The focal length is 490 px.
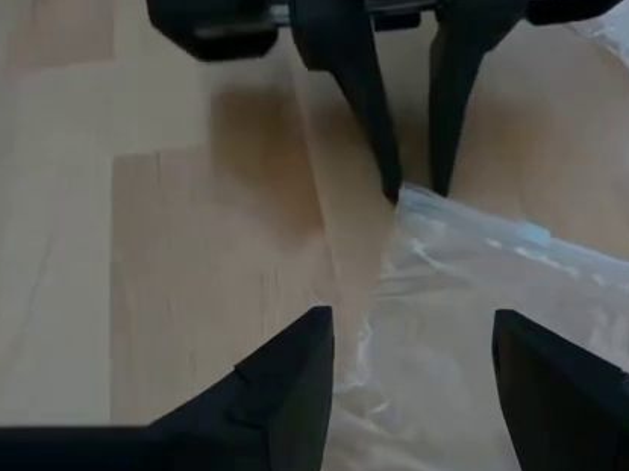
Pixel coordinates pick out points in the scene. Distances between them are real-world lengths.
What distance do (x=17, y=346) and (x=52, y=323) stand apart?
0.014 meters

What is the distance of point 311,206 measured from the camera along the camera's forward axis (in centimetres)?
21.2

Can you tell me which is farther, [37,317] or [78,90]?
[78,90]

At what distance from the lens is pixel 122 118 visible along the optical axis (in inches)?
9.41

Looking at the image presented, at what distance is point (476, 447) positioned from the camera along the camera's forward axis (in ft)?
0.536

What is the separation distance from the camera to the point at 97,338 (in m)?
0.190

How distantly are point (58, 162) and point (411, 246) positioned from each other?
0.521 feet

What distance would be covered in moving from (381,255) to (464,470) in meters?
0.084

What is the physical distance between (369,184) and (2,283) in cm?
15.1

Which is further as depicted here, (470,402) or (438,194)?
(438,194)

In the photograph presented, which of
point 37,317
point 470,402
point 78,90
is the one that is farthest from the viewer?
point 78,90

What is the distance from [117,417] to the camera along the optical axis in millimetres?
176

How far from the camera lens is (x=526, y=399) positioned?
0.081m

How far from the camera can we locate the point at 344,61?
190mm

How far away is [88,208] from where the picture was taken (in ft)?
0.710

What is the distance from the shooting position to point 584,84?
9.39 inches

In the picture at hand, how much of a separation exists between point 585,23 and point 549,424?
0.859 ft

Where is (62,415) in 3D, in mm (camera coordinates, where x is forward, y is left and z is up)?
(177, 86, -63)

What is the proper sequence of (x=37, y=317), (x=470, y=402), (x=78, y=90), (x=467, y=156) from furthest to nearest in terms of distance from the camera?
(x=78, y=90), (x=467, y=156), (x=37, y=317), (x=470, y=402)

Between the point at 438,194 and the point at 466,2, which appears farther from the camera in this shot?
the point at 438,194

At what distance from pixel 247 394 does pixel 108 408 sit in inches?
5.19

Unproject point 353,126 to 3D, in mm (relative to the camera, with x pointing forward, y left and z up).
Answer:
(231, -19, 51)

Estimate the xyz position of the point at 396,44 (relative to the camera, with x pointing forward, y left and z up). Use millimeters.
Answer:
(256, -43, 99)
